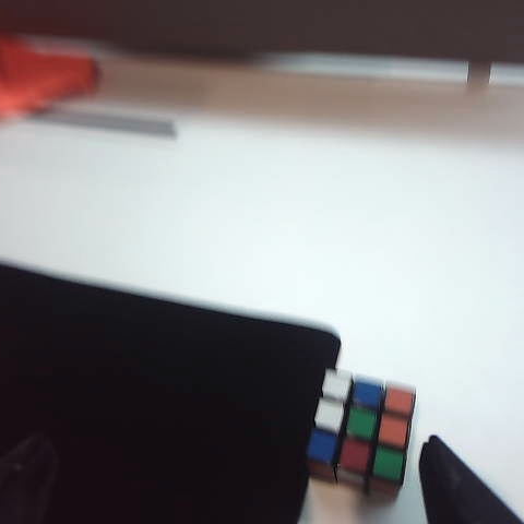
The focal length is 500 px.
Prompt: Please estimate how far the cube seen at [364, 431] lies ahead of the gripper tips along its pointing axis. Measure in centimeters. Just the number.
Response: 13

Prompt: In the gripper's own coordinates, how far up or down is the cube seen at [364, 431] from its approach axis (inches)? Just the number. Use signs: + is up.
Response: -6

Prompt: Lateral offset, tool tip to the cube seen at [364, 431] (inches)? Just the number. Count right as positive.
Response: 2

